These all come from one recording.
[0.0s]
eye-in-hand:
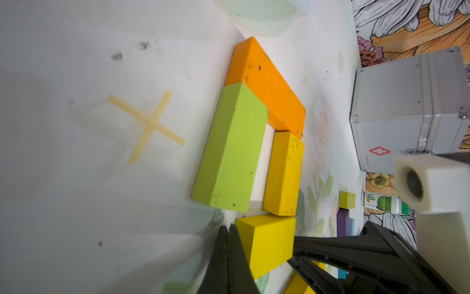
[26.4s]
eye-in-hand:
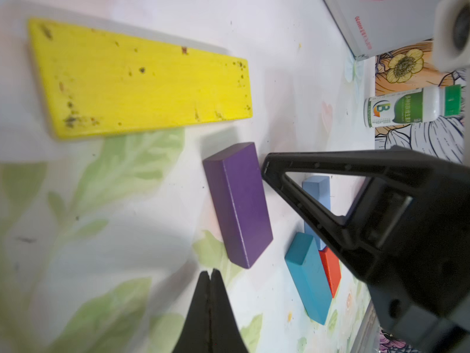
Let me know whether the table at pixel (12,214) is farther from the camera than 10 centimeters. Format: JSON {"answer": false}
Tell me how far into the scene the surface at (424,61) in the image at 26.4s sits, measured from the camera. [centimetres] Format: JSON {"answer_cm": 45.2}
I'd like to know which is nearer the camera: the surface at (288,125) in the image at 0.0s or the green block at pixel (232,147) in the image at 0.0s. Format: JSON {"answer": "green block at pixel (232,147) in the image at 0.0s"}
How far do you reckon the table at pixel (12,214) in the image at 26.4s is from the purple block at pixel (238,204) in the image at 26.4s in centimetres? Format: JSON {"answer_cm": 8.6}
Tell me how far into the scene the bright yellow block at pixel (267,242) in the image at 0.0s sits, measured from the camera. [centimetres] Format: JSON {"answer_cm": 10.4}
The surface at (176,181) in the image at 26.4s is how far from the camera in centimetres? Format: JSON {"answer_cm": 9.2}
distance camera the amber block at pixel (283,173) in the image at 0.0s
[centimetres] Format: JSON {"answer_cm": 12.2}
